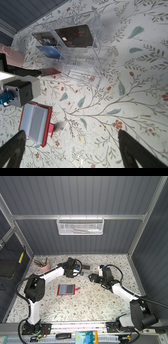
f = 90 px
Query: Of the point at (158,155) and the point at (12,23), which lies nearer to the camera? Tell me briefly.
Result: The point at (158,155), by the look of it.
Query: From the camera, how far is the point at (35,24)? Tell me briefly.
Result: Somewhere near 18.5 inches.
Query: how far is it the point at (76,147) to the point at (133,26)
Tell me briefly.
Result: Somewhere around 11.2 inches.
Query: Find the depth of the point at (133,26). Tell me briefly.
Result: 8.7 inches or so.
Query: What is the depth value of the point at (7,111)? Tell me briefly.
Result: Close to 16.4 inches.
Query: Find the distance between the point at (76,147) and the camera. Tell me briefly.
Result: It's 8.6 inches away.
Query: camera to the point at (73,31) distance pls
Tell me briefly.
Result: Roughly 6.7 inches.
